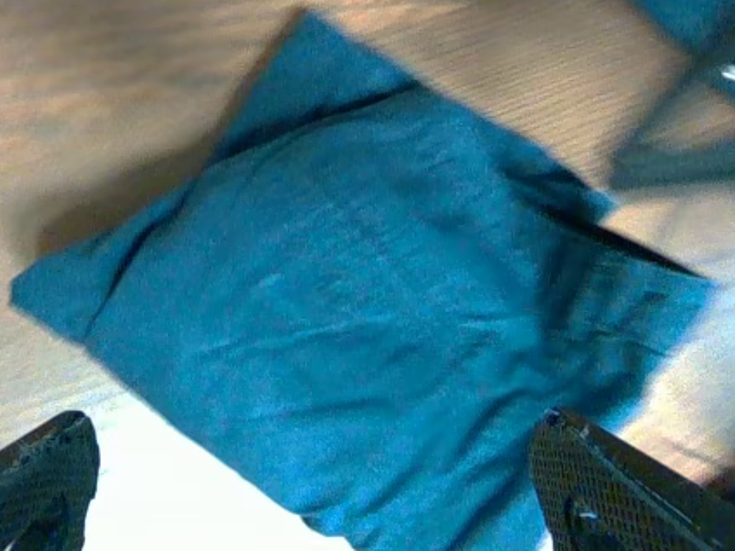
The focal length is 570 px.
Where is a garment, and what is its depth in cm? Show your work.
Location: (371, 293)
Endpoints: (234, 468), (489, 122)
Span in pixels = sqrt((489 - 234)^2 + (468 - 122)^2) = 430 px
True span ≈ 26.5 cm
Distance = focal length * true span / span in pixels = 570 * 26.5 / 430 = 35.1 cm
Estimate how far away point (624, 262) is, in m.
0.346
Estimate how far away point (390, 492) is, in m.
0.334
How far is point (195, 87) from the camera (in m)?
0.333
